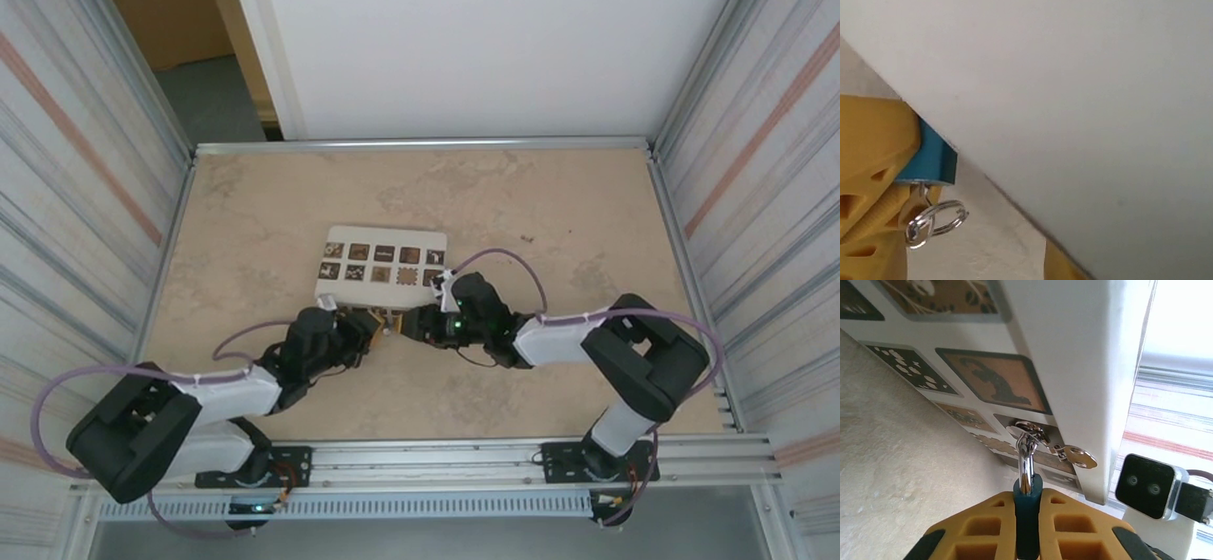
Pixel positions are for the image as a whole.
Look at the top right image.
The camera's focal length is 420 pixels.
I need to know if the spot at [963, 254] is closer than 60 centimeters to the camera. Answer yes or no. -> Yes
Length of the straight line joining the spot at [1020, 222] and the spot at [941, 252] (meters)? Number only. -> 0.079
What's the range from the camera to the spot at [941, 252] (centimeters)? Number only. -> 24.5
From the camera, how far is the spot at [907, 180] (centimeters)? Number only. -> 11.6
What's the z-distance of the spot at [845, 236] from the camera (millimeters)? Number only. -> 124
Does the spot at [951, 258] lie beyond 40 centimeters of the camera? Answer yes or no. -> No
